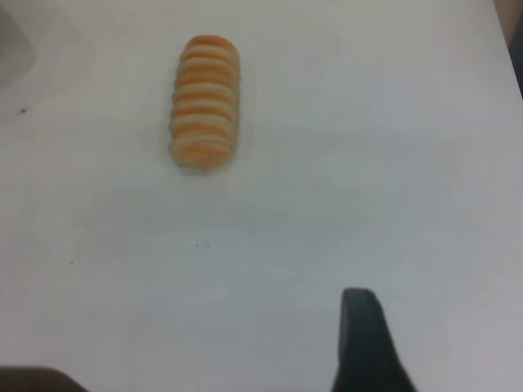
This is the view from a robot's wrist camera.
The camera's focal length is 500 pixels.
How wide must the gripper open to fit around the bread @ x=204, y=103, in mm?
65mm
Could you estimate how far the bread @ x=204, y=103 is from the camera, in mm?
459mm
